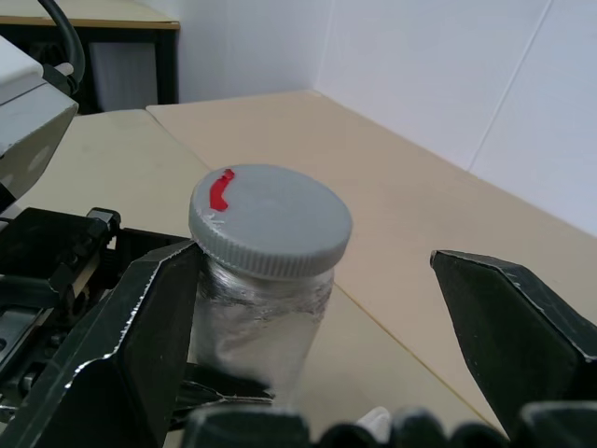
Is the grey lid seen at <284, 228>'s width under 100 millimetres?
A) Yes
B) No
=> A
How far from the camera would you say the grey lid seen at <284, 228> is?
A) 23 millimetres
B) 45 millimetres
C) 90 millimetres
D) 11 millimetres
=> C
